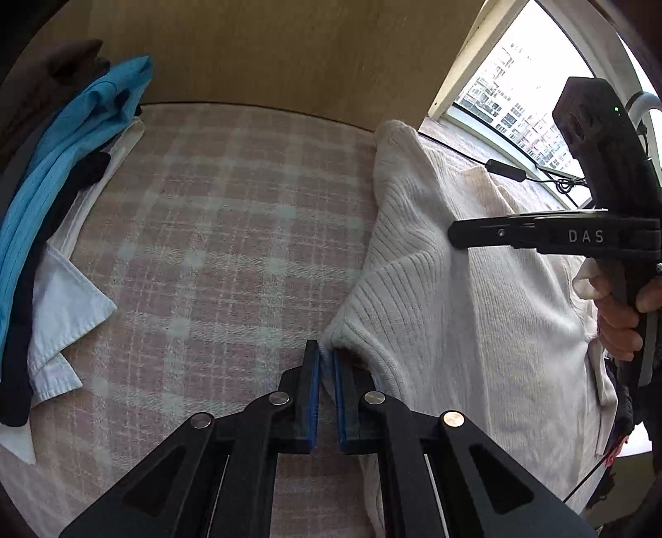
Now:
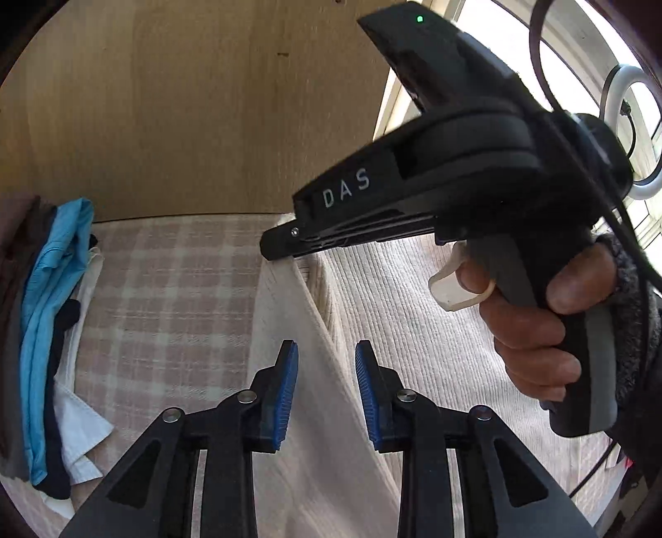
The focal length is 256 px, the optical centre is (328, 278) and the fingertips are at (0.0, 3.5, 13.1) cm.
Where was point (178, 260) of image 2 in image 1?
[236, 140]
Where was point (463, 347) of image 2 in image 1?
[506, 278]
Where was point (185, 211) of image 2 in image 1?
[250, 102]
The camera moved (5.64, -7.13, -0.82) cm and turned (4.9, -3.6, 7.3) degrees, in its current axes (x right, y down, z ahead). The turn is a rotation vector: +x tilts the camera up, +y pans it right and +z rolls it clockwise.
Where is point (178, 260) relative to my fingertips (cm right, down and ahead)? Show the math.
Same point in image 1: (236, 140)
Lens distortion: too large to triangulate
Depth by eye: about 19.2 cm
Right of the camera: about -12.9 cm
Down from the camera: about -1.5 cm
Offset = (right, down, depth) - fingertips = (-12.9, -1.5, 19.2) - (0.0, 3.5, 13.1) = (-12.9, -5.0, 6.1) cm
Between the fingers? no
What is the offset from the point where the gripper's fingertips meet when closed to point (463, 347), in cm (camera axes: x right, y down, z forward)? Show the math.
Same point in image 1: (506, 278)
Lens distortion: too large to triangulate
Depth by eye: about 20.1 cm
Right of the camera: about 12.2 cm
Down from the camera: about 6.2 cm
Offset = (right, down, depth) - fingertips = (12.2, 6.2, 20.1) - (0.0, 3.5, 13.1) = (12.2, 2.7, 7.0) cm
Between the fingers? no
